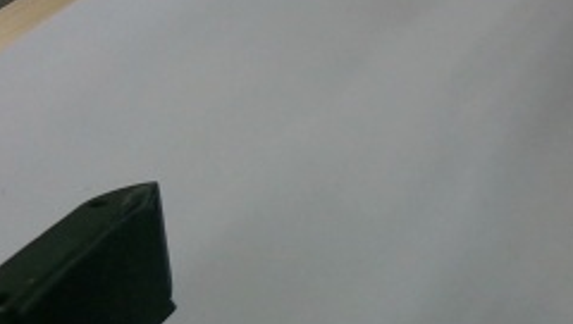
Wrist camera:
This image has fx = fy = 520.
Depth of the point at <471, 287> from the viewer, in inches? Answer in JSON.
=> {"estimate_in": 7.2}
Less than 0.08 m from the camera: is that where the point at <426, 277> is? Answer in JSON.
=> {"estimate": false}
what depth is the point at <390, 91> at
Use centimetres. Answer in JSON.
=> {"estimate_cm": 25.6}
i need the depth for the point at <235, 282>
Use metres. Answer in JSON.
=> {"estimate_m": 0.214}
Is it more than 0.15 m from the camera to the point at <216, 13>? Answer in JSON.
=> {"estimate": true}
